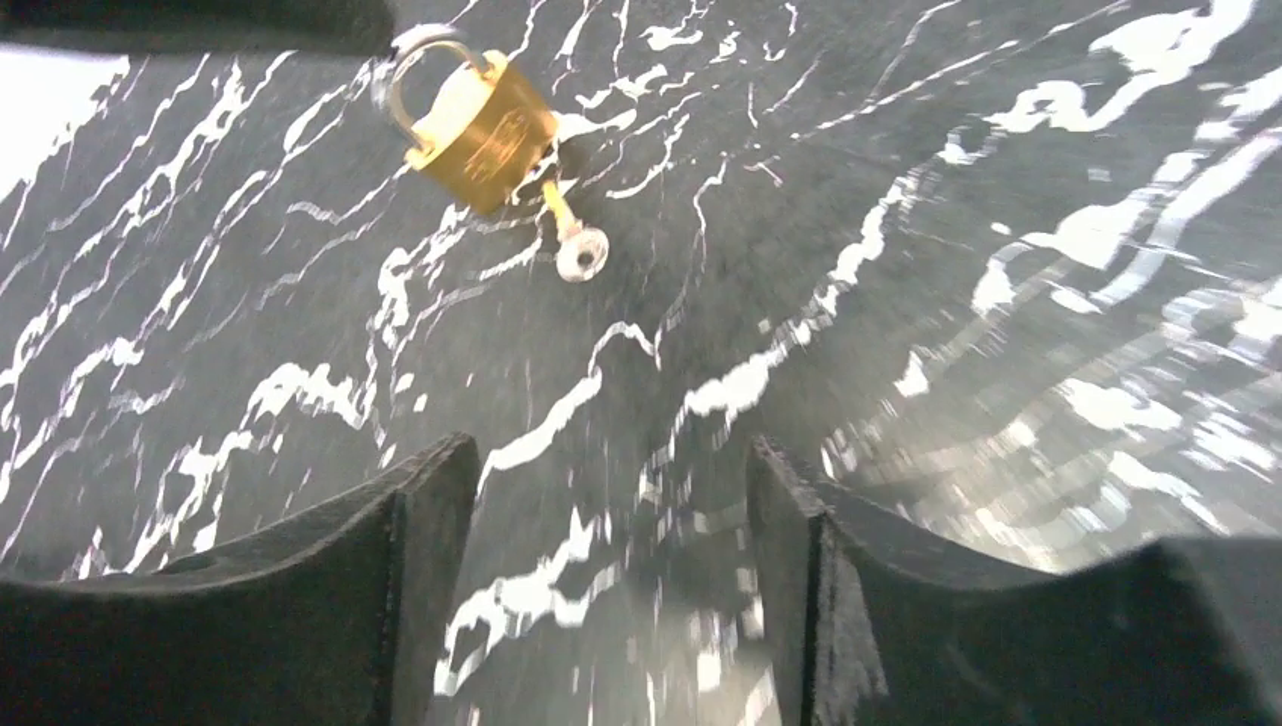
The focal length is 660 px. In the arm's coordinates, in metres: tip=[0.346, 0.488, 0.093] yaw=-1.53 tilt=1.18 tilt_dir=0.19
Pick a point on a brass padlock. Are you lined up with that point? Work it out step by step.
Brass padlock: pixel (483, 136)
Spot straight below the gripper: (684, 477)
Offset right in the image ~ -0.059 m
Offset up in the image ~ 0.116 m
Image right, in the arm's axes = (cos(yaw), sin(yaw)) = (cos(-1.53), sin(-1.53)) = (0.041, -0.999)
Image up, in the arm's axes = (-sin(yaw), cos(yaw)) = (0.999, 0.041)
Move = offset right * image right + offset up * image up = -0.059 * (0.041, -0.999) + 0.116 * (0.999, 0.041) = (0.113, 0.064) m
Goal = tip + move = (0.346, 0.488) + (0.113, 0.064) = (0.459, 0.552) m
Length of the move = sqrt(0.113**2 + 0.064**2) = 0.130 m
Lined up (within 0.02 m)? 0.130 >= 0.02, so no
